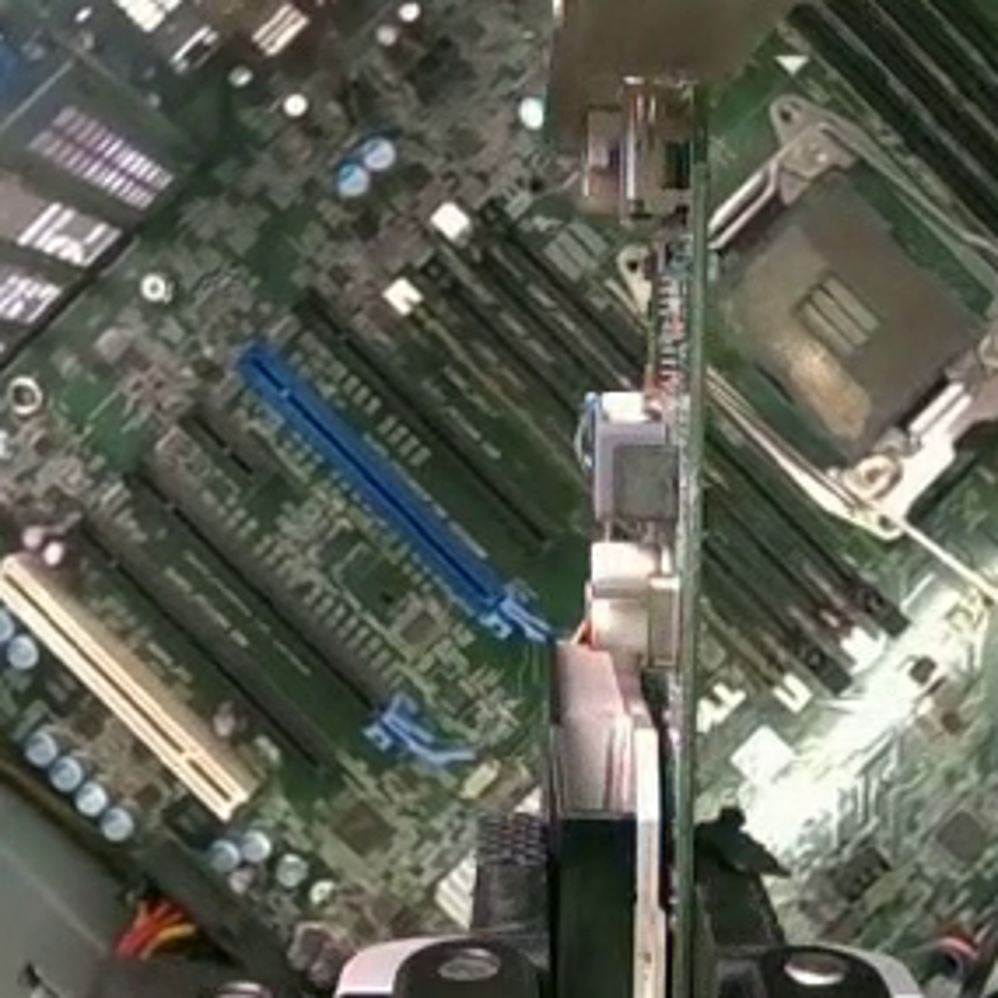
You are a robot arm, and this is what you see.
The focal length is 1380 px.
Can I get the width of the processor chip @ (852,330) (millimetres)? 58 mm
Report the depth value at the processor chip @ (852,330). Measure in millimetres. 359 mm
